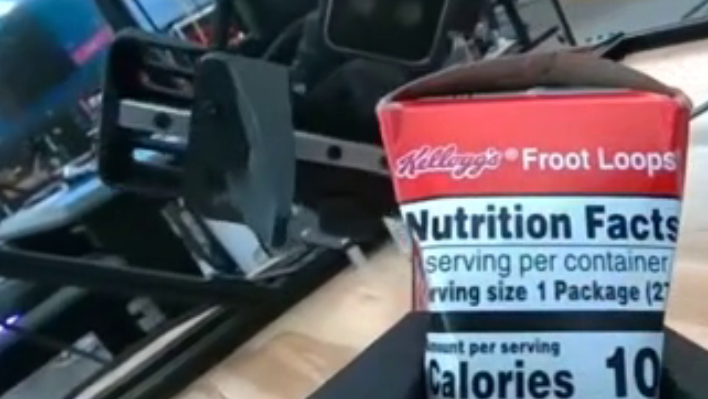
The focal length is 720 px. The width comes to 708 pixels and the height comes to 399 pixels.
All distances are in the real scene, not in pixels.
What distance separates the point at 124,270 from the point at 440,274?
533mm

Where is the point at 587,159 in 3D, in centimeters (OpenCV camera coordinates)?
(2.8, -0.5, 8.3)

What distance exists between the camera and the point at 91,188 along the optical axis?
990 mm

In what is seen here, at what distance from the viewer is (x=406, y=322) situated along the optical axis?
98mm

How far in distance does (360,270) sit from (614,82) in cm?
56.5

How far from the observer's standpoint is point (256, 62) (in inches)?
9.77

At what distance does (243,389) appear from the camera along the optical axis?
548 mm

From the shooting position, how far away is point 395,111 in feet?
0.302

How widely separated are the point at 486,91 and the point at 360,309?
0.482m

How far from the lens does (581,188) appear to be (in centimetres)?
8.3

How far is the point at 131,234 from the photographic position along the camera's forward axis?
38.51 inches

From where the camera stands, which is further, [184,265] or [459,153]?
[184,265]

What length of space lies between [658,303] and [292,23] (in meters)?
0.258

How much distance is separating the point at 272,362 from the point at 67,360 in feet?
1.238

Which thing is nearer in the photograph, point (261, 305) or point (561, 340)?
point (561, 340)

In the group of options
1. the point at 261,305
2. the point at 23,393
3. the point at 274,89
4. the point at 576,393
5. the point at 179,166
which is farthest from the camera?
the point at 23,393

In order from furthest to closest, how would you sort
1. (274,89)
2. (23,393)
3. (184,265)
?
1. (184,265)
2. (23,393)
3. (274,89)

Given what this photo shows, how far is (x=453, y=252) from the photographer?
8.8 centimetres

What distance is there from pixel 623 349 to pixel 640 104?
0.030m

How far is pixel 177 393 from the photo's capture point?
61.1 centimetres

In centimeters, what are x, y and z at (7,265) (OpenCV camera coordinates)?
(-24.2, 4.8, 54.1)

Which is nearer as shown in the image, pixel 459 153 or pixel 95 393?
pixel 459 153

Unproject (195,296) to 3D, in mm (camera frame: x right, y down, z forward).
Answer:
(-129, 82, 618)
